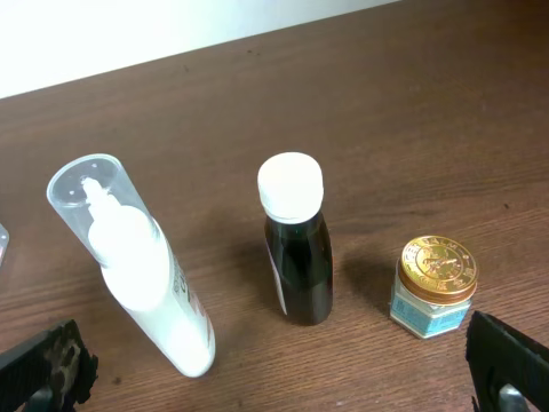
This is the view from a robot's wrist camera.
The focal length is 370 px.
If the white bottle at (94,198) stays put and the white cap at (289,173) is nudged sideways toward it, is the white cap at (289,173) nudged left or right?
left

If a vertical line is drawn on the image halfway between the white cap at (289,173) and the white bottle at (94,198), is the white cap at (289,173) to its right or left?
right

